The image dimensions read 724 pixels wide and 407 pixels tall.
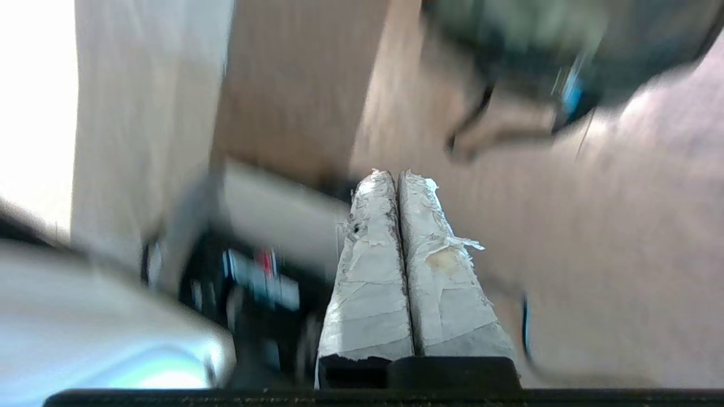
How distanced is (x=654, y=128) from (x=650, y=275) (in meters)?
0.225

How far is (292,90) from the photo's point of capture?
76.1cm

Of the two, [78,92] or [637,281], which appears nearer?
[637,281]

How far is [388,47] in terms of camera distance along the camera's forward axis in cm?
66.7

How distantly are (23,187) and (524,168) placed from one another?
158.9 centimetres

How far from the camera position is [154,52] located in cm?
89.6

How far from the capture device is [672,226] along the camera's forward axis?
542mm

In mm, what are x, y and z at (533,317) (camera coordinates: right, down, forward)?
(297, 195, 643)

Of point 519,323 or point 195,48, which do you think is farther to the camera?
point 195,48

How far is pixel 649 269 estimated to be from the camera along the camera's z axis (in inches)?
22.13

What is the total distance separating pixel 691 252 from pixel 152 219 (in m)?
1.164

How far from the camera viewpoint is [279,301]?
1.800 feet

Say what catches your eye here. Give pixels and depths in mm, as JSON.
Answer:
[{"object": "bag", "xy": [543, 34], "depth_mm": 419}]

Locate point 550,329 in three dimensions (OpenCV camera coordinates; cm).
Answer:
(32.3, 21.4, 63.4)

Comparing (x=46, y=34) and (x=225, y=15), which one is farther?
(x=46, y=34)

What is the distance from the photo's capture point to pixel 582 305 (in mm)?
608

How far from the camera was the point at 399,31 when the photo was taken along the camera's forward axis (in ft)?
2.150

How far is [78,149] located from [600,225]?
1355mm
